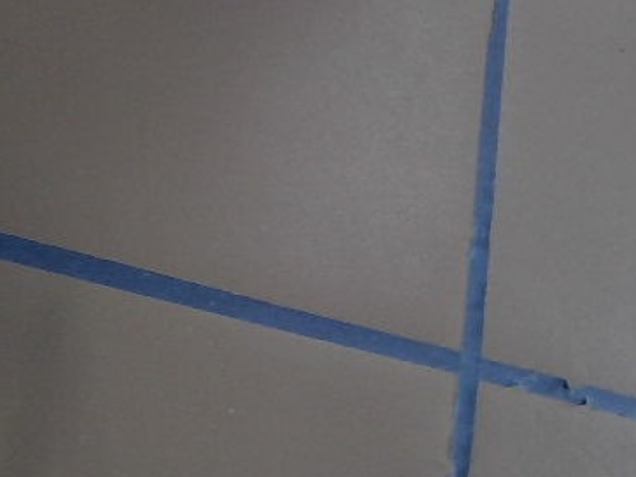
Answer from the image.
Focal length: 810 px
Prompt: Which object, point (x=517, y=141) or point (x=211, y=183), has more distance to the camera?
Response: Point (x=517, y=141).

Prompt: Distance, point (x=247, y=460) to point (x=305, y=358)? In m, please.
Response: 0.046 m.

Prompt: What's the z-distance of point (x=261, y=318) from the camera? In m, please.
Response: 0.319 m.

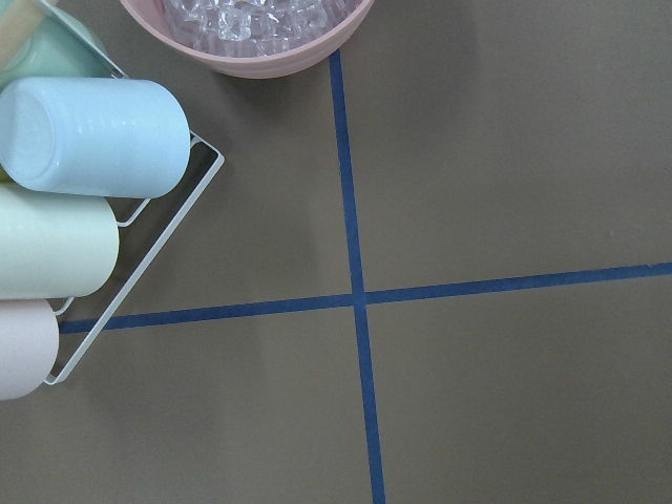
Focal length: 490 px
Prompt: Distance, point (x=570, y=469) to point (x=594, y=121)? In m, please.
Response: 0.279 m.

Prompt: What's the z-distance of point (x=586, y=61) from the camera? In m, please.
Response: 0.401 m.

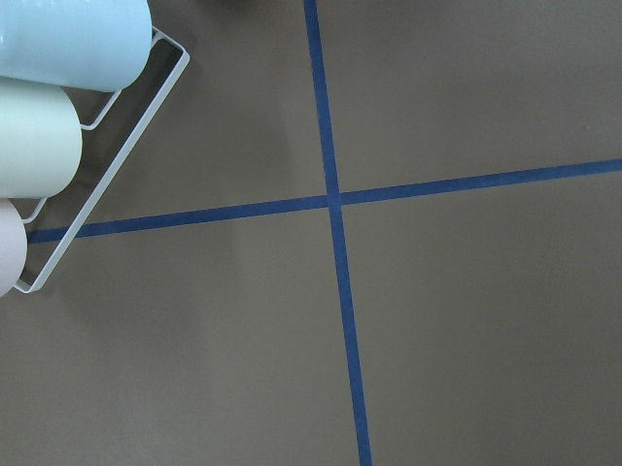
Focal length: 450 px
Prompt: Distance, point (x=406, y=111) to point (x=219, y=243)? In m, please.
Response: 0.181 m.

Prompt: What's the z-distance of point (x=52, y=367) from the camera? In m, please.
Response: 0.361 m.

